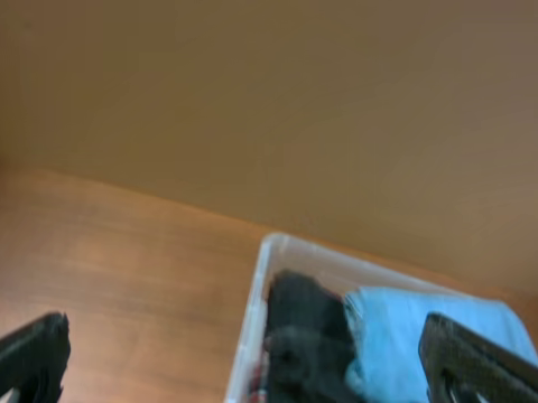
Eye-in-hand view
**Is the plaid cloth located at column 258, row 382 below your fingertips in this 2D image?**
Yes.

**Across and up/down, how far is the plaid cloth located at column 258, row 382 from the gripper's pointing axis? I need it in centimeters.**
Shift 1.2 cm right and 28.9 cm down.

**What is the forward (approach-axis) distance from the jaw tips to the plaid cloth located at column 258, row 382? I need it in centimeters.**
20.6 cm forward.

